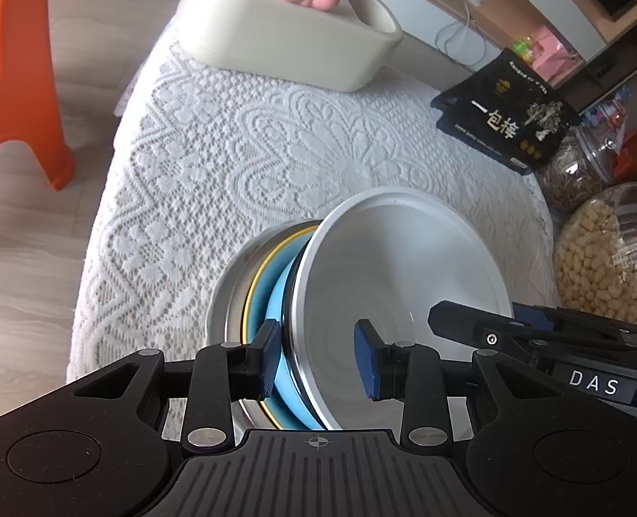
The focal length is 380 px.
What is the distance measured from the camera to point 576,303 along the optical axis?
0.484m

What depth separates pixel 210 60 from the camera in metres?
0.331

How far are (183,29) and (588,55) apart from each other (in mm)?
2384

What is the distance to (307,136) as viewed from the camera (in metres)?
0.371

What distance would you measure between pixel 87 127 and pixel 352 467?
0.843 meters

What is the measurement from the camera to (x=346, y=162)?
384 mm

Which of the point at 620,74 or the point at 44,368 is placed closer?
the point at 44,368

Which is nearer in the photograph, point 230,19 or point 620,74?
point 230,19

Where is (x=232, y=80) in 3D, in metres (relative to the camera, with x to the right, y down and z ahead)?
(-0.090, -0.183, 0.350)

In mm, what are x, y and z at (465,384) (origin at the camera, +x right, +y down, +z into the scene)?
(40, 34, 92)

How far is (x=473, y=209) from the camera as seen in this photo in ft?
1.538

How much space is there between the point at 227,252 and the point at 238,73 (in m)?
0.208

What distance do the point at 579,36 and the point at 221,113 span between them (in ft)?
7.342

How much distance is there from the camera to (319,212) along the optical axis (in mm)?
340

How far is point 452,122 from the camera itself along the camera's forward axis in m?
0.496

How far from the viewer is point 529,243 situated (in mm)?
515

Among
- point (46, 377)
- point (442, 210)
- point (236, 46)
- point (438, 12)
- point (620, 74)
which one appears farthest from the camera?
point (620, 74)

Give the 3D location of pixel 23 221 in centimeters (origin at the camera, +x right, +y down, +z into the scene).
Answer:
(-54.2, -6.0, 53.2)

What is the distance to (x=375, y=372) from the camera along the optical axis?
108mm

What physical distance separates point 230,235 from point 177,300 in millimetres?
68

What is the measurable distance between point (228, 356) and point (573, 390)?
0.089m

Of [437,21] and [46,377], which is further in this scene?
[437,21]

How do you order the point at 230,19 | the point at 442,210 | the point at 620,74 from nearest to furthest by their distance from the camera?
the point at 442,210, the point at 230,19, the point at 620,74
